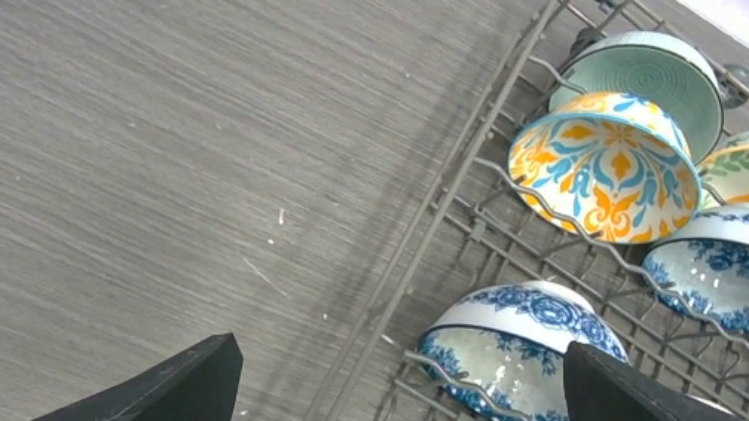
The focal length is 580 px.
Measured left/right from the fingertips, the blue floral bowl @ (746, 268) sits 249 millimetres right.
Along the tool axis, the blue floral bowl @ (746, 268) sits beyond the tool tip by 197 millimetres.
